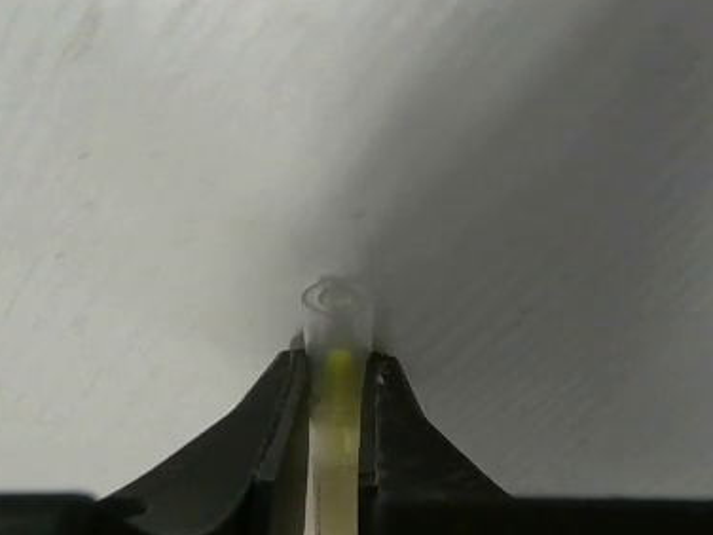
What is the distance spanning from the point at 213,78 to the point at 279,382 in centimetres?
5.1

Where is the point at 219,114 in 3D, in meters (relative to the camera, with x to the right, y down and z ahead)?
(-0.023, -0.026, 0.126)

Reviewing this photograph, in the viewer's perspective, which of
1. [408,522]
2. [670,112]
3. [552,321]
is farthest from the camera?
[552,321]

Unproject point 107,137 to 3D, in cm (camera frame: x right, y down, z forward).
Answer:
(-4.3, -2.3, 13.1)

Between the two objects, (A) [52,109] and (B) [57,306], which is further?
(B) [57,306]

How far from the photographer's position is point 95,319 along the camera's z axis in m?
0.151

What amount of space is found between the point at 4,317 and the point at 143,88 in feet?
0.200

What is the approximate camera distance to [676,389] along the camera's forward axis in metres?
0.143

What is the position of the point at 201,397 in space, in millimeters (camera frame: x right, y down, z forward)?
(-33, 28, 157)

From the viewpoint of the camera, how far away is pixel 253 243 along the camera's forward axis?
13.8 centimetres

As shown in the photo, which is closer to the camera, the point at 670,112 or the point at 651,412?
the point at 670,112

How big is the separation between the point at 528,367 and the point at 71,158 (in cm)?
9.4

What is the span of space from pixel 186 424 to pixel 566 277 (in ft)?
0.282

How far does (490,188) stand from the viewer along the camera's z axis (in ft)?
0.418

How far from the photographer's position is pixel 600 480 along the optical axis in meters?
0.157

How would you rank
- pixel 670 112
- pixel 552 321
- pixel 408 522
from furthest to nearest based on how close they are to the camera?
1. pixel 552 321
2. pixel 670 112
3. pixel 408 522

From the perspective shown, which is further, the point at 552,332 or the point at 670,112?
the point at 552,332

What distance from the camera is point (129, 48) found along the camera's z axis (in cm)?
12.3

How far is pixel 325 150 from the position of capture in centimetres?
12.7

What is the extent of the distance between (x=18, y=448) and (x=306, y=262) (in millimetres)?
88

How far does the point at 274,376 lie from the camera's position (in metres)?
0.127

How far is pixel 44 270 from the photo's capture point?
146mm

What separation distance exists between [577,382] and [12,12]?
0.395 ft
